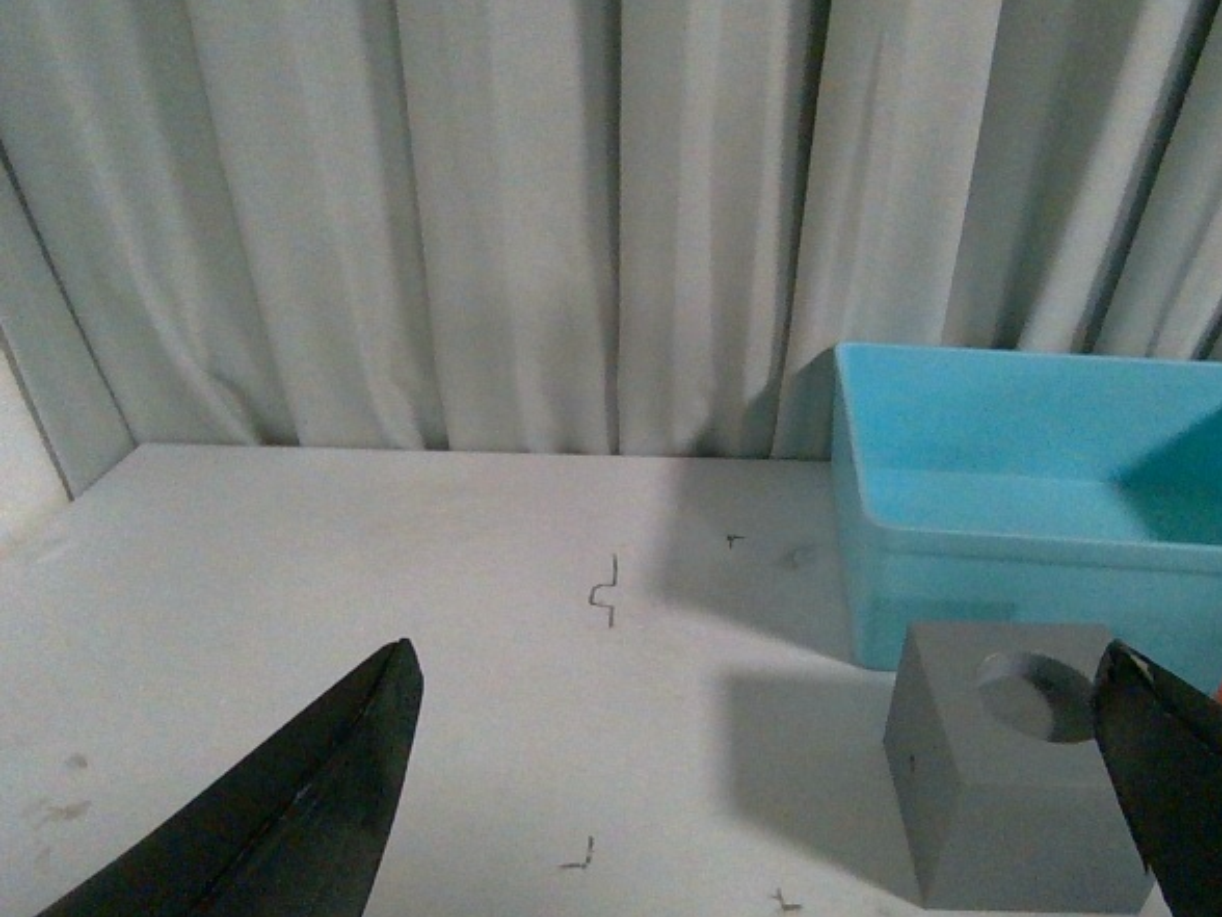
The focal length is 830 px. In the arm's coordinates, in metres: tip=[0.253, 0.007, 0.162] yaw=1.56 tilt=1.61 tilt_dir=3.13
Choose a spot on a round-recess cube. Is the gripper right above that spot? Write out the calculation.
Round-recess cube: pixel (1013, 795)
Spot straight below the gripper: below the picture
Error right in the picture ≈ 0.127 m
Error up in the picture ≈ 0.133 m
Picture right, in the arm's axes = (cos(yaw), sin(yaw)) = (cos(1.56), sin(1.56)) = (0.011, 1.000)
Picture up, in the arm's axes = (-sin(yaw), cos(yaw)) = (-1.000, 0.011)
Move = error right · picture right + error up · picture up = 0.127 · (0.011, 1.000) + 0.133 · (-1.000, 0.011) = (-0.132, 0.128) m
New position = tip + move = (0.253, 0.007) + (-0.132, 0.128) = (0.121, 0.135) m
Distance to move = √((-0.132)² + 0.128²) = 0.184 m
Lined up (within 0.02 m)? 0.184 ≥ 0.02, so no
